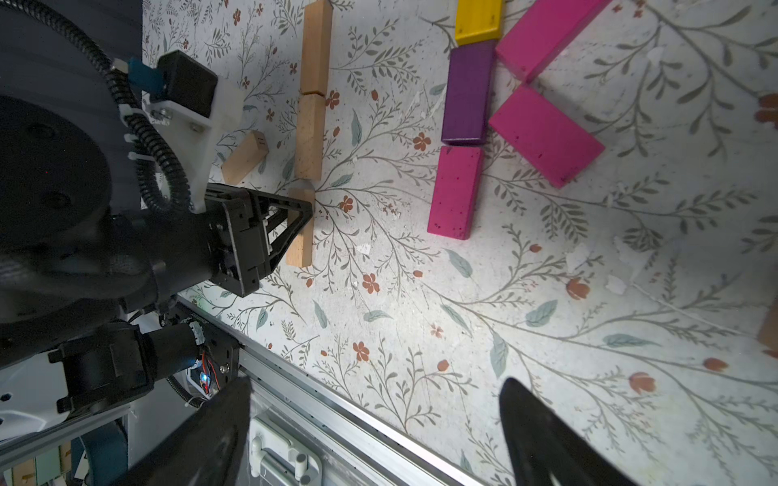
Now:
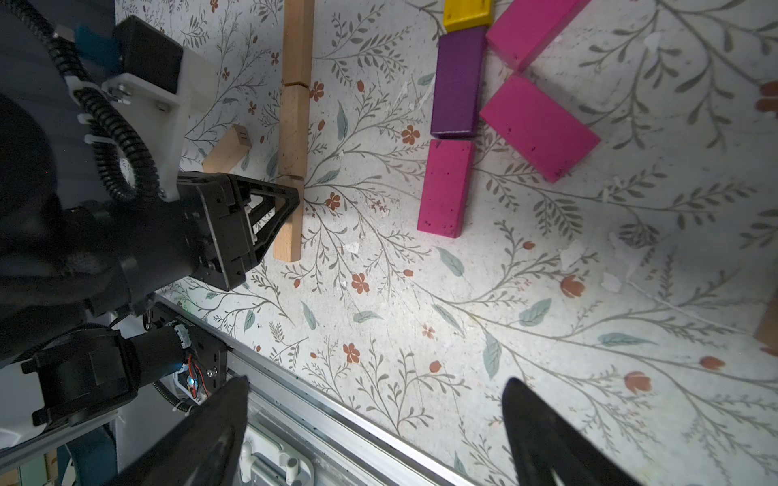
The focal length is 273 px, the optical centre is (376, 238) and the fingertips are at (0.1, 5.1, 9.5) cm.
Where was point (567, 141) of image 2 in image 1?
[572, 149]
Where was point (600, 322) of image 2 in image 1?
[605, 323]
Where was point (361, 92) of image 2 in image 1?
[375, 100]
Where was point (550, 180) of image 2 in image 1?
[557, 185]
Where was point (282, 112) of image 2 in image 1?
[299, 119]
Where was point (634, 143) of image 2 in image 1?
[637, 151]
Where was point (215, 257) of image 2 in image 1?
[233, 265]
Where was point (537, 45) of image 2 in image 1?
[544, 58]
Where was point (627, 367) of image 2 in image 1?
[632, 367]
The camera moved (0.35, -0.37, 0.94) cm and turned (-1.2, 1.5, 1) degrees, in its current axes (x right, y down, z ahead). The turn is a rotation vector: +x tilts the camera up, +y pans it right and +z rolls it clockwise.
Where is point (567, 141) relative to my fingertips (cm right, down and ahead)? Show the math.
Match in image 1: (572, 149)
Lens distortion: small
Corrected for the turn = (572, 149) rotated by (1.2, -1.5, -1) degrees = (561, 141)
Parallax in x = 561 - 567 = -6 px, too small to triangulate
Estimated depth: about 15.0 cm
Right of the camera: about 10.5 cm
Down from the camera: about -4.9 cm
From the fingertips = (right, down, depth) - fingertips = (10.5, -4.9, 15.0) - (0.1, 5.1, 9.5) = (10.4, -10.0, 5.5) cm
Would the fingertips close on that exact spot? no
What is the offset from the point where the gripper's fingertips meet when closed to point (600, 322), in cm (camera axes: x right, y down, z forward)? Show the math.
Match in image 1: (605, 323)
Lens distortion: small
Corrected for the turn = (605, 323) rotated by (1.2, -1.5, -1) degrees = (593, 311)
Parallax in y = 311 - 322 = -11 px
Pixels from centre = 311 - 238 = 73 px
Depth = (focal length * move down - pixels from centre * move ahead) / parallax = (273 * (-0.37) - 73 * 0.94) / (-11) = (-101.01 - 68.62) / (-11) = -169.63 / (-11) = 15.4 cm
Right of the camera: about 12.7 cm
Down from the camera: about 4.5 cm
From the fingertips = (right, down, depth) - fingertips = (12.7, 4.5, 15.4) - (0.1, 5.1, 9.5) = (12.6, -0.6, 5.9) cm
Would the fingertips close on that exact spot? no
